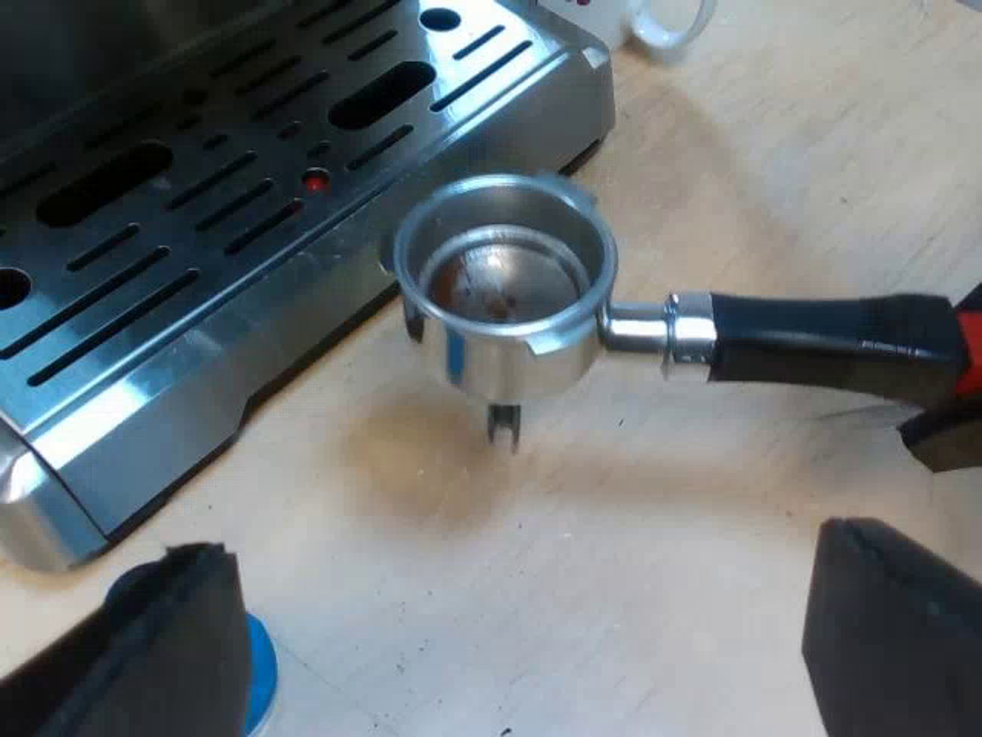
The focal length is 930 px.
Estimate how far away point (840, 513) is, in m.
0.360
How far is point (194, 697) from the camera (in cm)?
10.1
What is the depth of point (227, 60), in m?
0.394
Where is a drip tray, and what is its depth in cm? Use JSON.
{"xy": [195, 229], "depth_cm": 34.0}
